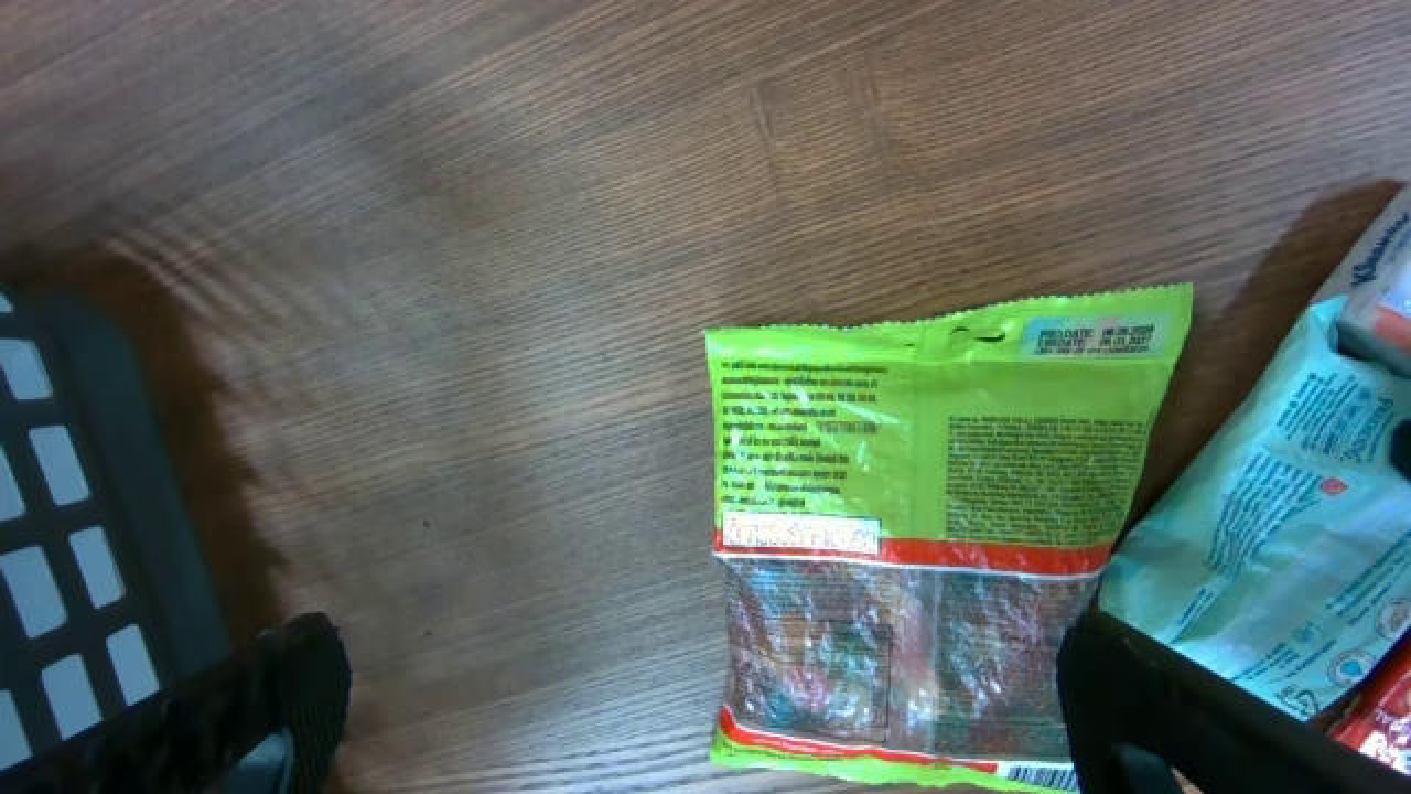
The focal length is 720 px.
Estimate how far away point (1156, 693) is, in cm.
7.4
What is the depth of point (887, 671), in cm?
22.9
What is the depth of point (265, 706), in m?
0.079
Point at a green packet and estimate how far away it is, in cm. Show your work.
Location: (933, 440)
Opposite edges: (716, 543), (1115, 537)
Span in the image = √((1115 - 716)² + (543 - 537)²) = 399 px
True span ≈ 12.3 cm
Distance = focal length × true span / span in the image = 720 × 12.3 / 399 = 22.2 cm
